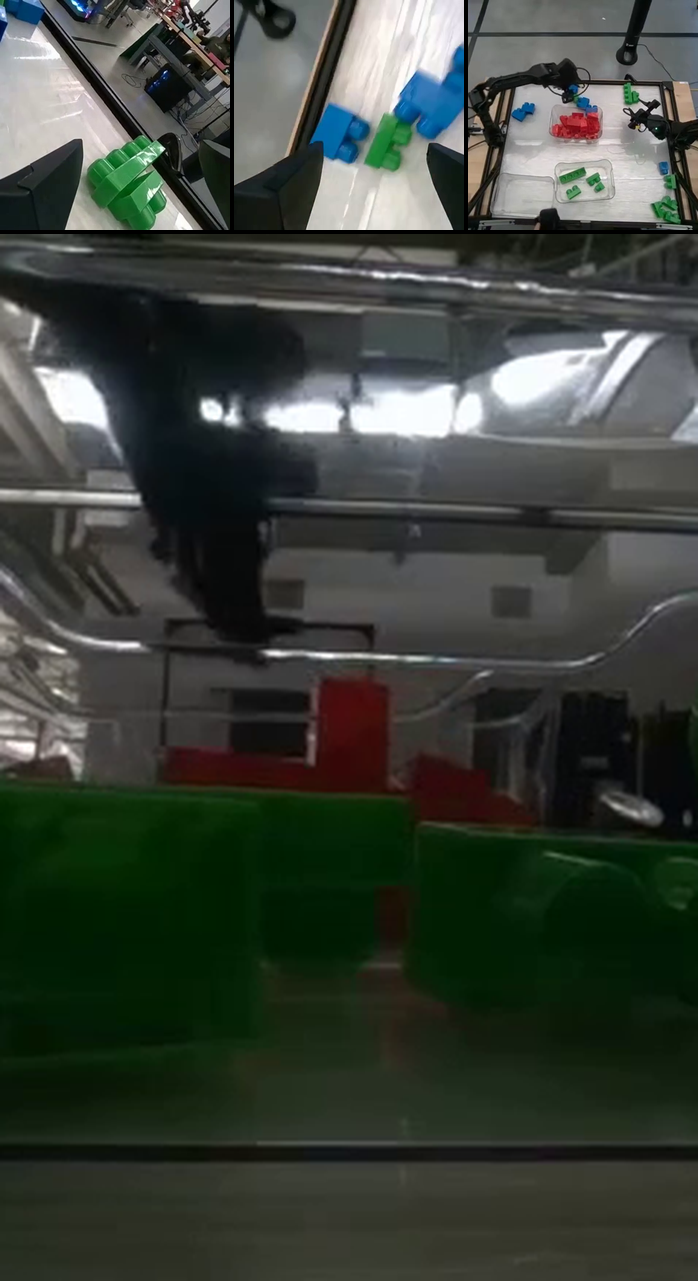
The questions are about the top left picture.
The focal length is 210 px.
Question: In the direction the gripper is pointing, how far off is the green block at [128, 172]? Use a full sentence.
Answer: Along the gripper's pointing direction, the green block at [128, 172] lies ahead of the fingertips by 86 millimeters.

